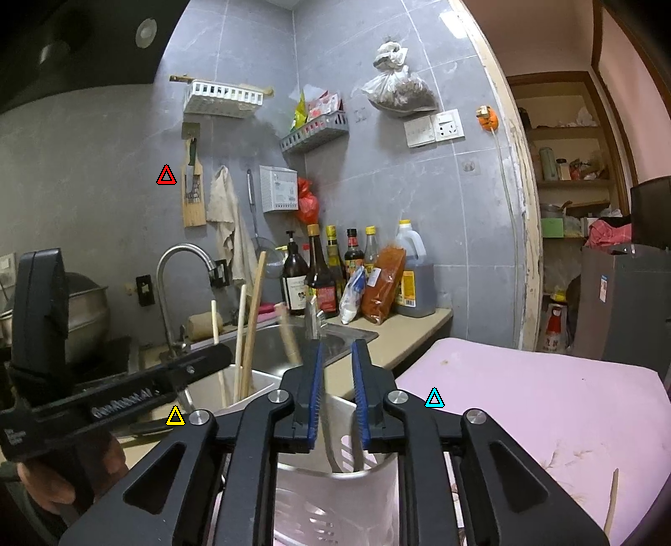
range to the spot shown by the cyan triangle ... 30.2 centimetres.
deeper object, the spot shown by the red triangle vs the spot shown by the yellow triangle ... The spot shown by the red triangle.
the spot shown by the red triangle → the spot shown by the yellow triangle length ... 64.5 centimetres.
